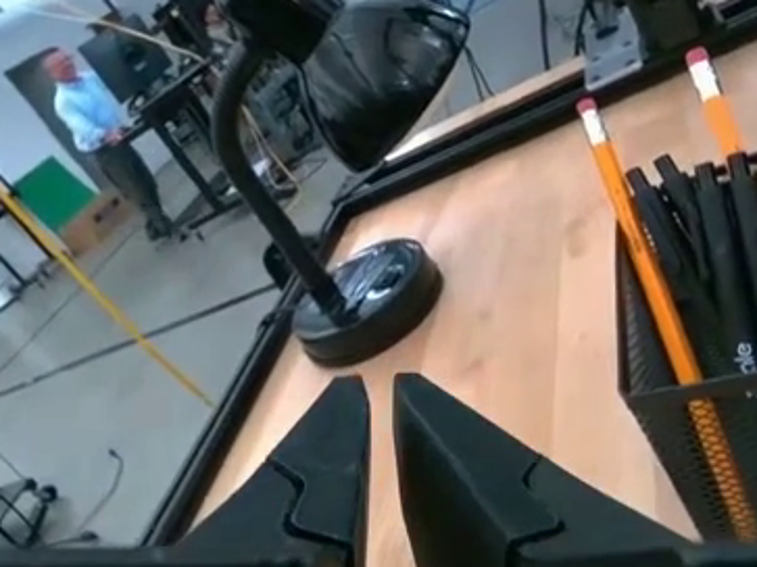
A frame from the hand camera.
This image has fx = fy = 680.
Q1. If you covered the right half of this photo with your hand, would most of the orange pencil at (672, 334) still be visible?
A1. no

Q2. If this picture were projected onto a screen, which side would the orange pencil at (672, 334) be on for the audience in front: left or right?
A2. right

